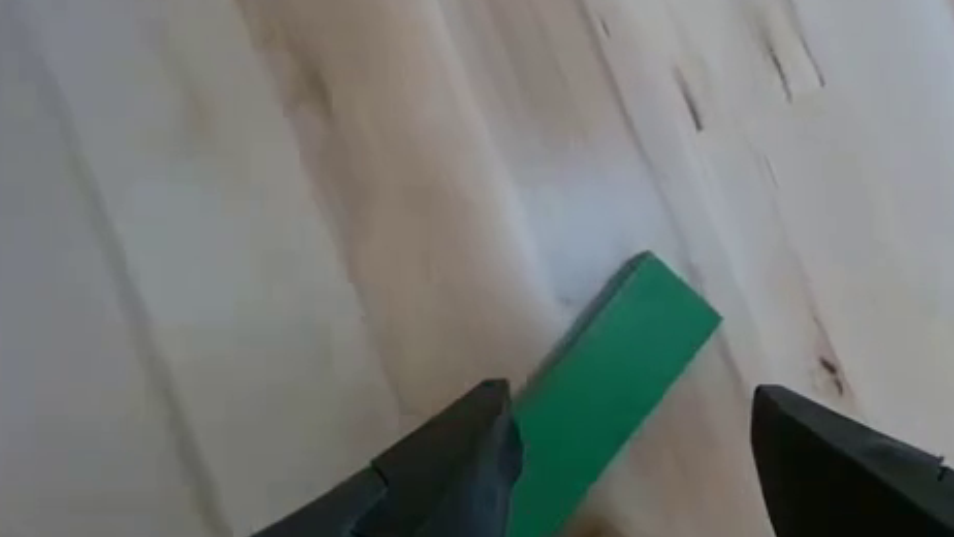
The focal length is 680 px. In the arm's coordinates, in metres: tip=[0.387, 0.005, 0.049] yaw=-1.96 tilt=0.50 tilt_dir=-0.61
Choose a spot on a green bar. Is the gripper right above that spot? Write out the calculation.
Green bar: pixel (601, 401)
Going straight down, the gripper lands at: (607, 400)
Error right in the image ≈ -0.002 m
Error up in the image ≈ 0.000 m
Image right, in the arm's axes = (cos(yaw), sin(yaw)) = (cos(-1.96), sin(-1.96)) = (-0.379, -0.925)
Image up, in the arm's axes = (-sin(yaw), cos(yaw)) = (0.925, -0.379)
Move = error right × image right + error up × image up = -0.002 × (-0.379, -0.925) + 0.000 × (0.925, -0.379) = (0.001, 0.002) m
New position = tip + move = (0.387, 0.005) + (0.001, 0.002) = (0.388, 0.007) m
Distance to move = √(0.001² + 0.002²) = 0.002 m
Lined up (within 0.02 m)? 0.002 < 0.02, so yes
